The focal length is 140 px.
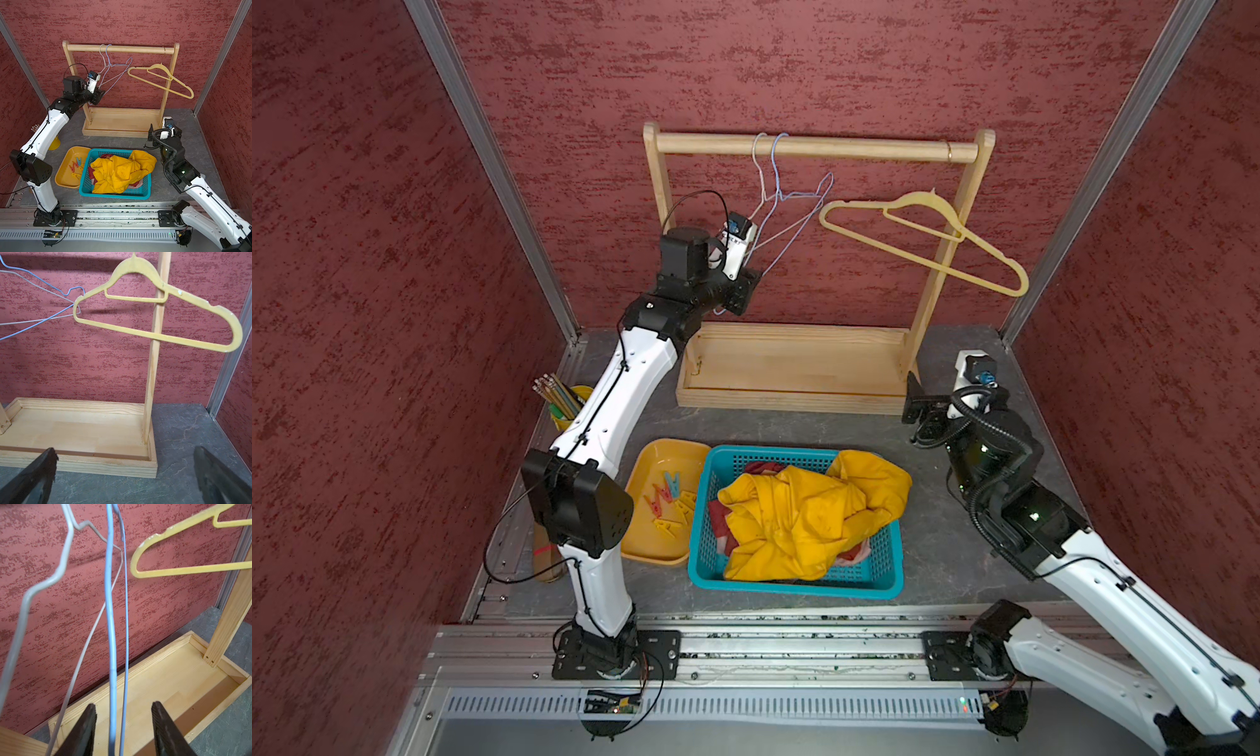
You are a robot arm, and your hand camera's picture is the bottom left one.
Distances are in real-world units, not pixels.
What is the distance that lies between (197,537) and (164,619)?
0.26 metres

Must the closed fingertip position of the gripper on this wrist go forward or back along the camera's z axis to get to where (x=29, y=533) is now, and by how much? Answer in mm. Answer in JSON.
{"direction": "forward", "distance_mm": 110}

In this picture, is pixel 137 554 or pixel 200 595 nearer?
pixel 137 554

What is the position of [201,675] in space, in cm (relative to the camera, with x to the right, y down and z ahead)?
(25.8, 14.7, 48.9)

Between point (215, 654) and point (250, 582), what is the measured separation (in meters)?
0.24

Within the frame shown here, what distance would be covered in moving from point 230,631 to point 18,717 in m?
0.63

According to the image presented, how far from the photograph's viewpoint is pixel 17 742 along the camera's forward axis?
206mm

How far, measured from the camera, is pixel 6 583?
22.2cm

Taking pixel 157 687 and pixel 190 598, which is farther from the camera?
pixel 190 598

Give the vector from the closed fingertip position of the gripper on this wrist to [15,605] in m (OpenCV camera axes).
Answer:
(-0.192, -0.090, 0.149)

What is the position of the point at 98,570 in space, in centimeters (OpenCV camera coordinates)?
(-5.8, -11.5, 29.2)

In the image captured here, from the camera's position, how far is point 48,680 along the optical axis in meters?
0.38

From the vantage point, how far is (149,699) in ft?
1.49

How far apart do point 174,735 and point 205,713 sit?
438mm

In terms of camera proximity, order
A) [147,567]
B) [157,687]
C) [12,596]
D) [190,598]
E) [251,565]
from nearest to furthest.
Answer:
[12,596]
[251,565]
[147,567]
[157,687]
[190,598]

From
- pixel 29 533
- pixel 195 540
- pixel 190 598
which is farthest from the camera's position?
pixel 190 598

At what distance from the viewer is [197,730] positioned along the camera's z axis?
35.4 cm

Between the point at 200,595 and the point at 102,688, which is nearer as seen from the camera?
the point at 102,688

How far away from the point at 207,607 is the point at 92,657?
0.60 m

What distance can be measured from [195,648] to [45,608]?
0.53 metres

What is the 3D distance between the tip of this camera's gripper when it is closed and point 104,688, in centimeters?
37.6

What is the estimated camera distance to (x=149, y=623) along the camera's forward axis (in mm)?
492

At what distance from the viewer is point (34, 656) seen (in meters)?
0.32

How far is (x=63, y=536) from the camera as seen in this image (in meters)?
0.23

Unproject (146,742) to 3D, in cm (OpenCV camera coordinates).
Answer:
(5.4, 28.3, 38.3)

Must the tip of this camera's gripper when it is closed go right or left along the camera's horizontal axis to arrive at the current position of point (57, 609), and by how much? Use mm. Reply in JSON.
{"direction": "left", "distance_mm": 140}

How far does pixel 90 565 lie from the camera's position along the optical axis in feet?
0.91
